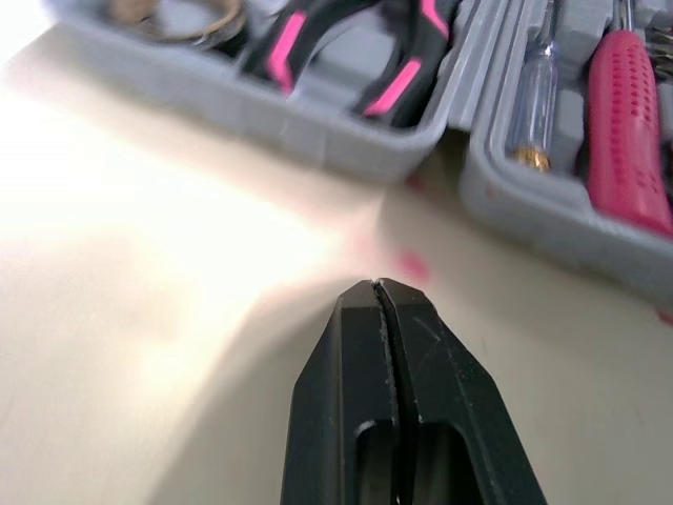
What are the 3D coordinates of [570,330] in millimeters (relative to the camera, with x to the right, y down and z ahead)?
(58, 19, 104)

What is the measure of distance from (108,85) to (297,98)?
0.06 metres

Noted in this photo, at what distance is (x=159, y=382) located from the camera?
0.284ft

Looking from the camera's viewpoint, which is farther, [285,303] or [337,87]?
[337,87]

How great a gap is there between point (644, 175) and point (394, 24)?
9.3 cm

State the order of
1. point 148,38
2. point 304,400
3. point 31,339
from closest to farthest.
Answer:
point 304,400 < point 31,339 < point 148,38

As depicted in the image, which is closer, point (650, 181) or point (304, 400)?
point (304, 400)

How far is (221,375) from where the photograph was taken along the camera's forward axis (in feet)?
0.29

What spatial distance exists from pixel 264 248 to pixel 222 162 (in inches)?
1.16

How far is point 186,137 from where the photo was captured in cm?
11.7

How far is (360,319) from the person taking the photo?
2.92 inches

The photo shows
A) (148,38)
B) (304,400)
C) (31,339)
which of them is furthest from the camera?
(148,38)

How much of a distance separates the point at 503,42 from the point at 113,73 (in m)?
0.11

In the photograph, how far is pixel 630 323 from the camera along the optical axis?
107 mm

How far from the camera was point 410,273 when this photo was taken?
4.18 inches

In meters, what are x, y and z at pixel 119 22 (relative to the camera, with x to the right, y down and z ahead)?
(-0.061, -0.065, 0.113)

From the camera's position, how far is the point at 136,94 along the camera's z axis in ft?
0.40

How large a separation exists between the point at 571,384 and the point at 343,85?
0.10m

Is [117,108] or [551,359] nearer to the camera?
[551,359]

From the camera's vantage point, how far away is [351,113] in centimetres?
12.1

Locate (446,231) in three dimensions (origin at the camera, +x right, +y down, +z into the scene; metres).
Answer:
(0.030, -0.007, 0.114)

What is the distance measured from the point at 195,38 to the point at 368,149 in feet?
0.19

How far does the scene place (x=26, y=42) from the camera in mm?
126
